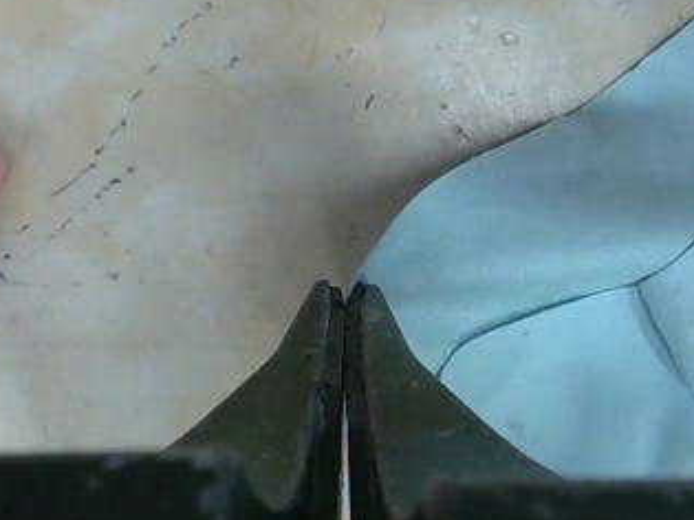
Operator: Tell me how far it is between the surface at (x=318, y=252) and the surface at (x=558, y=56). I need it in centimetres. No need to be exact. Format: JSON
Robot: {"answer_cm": 7}
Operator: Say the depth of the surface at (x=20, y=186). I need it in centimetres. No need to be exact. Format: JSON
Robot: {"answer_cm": 17}
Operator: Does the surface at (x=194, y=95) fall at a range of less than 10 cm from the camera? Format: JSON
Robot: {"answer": false}
